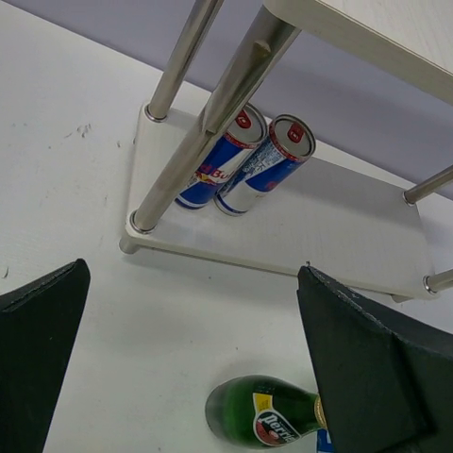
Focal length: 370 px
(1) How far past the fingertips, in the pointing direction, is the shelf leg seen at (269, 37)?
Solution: 12.8 centimeters
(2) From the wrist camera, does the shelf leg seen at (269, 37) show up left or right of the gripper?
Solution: right
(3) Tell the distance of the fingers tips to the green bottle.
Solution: 24.5 centimeters
